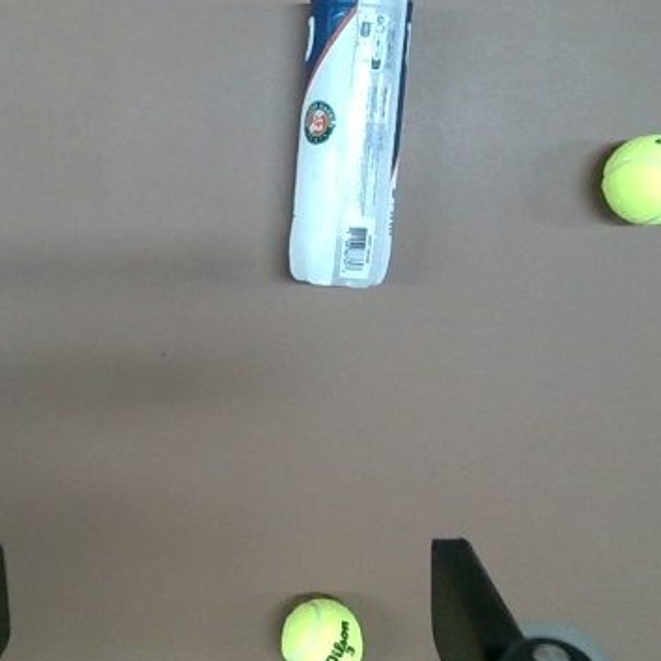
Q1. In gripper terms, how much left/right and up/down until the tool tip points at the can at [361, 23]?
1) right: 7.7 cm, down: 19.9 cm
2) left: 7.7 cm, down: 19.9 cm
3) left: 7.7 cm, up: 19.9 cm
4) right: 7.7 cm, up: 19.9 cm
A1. 4

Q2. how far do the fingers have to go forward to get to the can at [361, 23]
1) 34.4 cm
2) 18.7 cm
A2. 1

